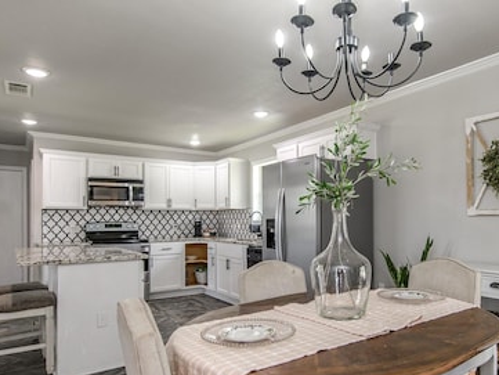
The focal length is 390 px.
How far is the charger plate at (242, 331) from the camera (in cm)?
138.4
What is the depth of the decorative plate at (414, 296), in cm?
196.2
